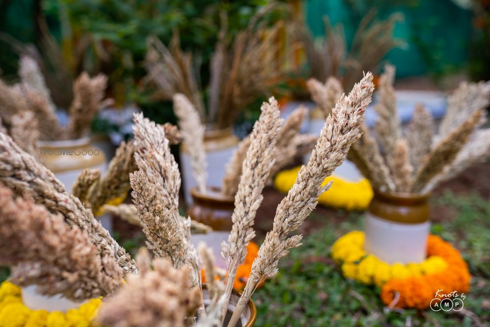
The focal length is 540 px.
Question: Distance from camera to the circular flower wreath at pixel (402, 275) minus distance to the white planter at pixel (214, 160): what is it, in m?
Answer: -0.40

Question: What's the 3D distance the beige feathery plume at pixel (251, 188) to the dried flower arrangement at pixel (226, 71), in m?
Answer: 0.86

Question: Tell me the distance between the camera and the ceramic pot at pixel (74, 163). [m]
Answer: 1.33

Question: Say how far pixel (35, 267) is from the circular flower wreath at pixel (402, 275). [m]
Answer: 0.85

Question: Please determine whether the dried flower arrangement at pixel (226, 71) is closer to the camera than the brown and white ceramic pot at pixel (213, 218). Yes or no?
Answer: no

